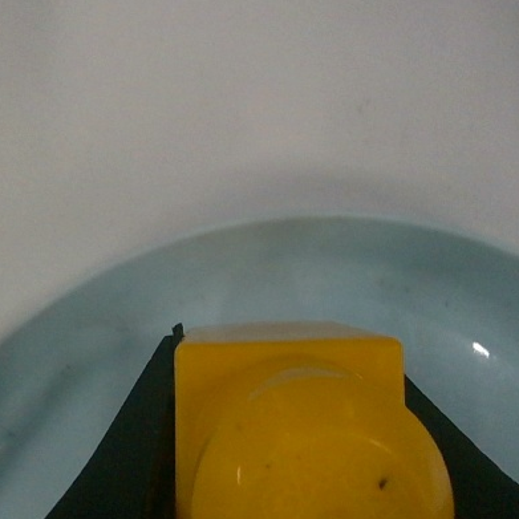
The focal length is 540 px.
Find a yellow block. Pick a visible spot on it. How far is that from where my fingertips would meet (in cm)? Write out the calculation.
Where the fingertips would meet: at (263, 362), depth ≈ 10.0 cm
Yellow block: at (291, 432), depth ≈ 6.0 cm
Forward = object depth - fingertip depth = 6.0 - 10.0 = -4.0 cm
Right of the fingertips ≈ 0.0 cm
Down from the fingertips ≈ -0.1 cm
Total distance = √(forward² + right² + down²) = √((-4.0)² + 0.0² + (-0.1)²) = 4.0 cm
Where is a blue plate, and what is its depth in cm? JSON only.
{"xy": [47, 360], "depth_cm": 11.3}
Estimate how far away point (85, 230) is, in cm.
12.9
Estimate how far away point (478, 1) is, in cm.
14.4
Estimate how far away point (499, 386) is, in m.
0.118
